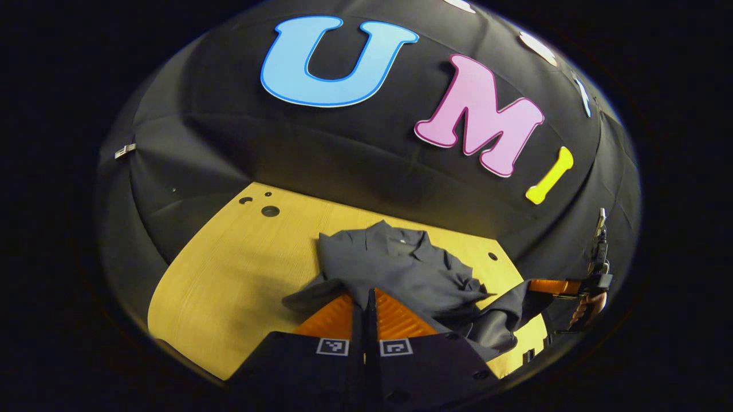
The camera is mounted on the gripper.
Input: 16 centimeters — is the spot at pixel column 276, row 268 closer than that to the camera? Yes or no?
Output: No.
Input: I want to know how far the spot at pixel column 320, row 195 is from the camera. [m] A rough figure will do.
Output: Around 0.56 meters.
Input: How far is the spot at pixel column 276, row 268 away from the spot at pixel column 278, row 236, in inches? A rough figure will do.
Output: Around 4 inches.
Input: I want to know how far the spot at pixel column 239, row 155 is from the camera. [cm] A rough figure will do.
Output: Around 44 centimeters.
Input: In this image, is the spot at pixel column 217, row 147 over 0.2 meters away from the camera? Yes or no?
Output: Yes.
